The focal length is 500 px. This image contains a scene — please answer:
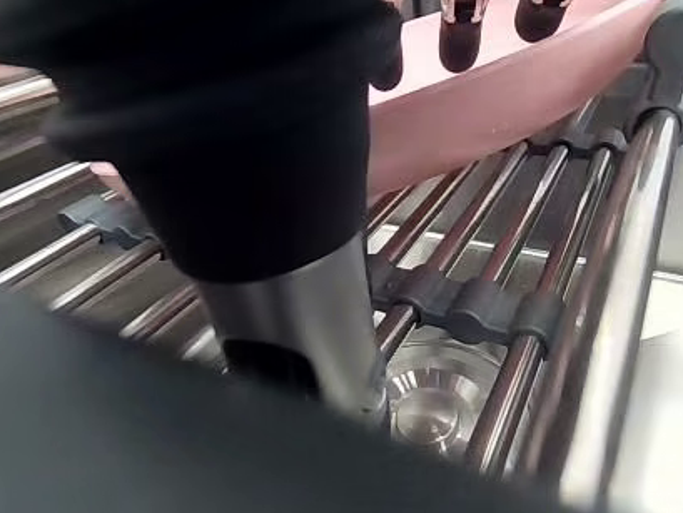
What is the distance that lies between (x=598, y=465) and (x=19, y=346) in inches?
2.53

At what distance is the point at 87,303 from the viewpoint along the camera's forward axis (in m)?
0.15

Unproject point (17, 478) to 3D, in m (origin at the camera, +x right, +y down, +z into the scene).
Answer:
(-0.026, 0.018, 0.041)

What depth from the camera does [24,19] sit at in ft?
0.13

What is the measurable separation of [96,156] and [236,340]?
0.99 inches

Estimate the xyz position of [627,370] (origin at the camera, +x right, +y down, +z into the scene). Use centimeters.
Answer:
(3.8, 1.5, 6.8)

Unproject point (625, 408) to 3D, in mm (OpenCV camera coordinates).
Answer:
(36, 19, 64)

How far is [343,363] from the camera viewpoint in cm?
6.3

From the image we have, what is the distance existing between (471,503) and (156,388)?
0.104 feet

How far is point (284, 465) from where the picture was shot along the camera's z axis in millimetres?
46

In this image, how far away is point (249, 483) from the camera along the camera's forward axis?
4.3cm

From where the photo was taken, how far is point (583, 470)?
58 mm

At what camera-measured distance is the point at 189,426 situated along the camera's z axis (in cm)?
4.6

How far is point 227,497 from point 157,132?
0.03m

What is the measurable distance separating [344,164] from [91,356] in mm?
33

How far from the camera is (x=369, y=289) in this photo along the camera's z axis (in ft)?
0.21

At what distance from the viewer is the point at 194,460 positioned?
0.04 meters
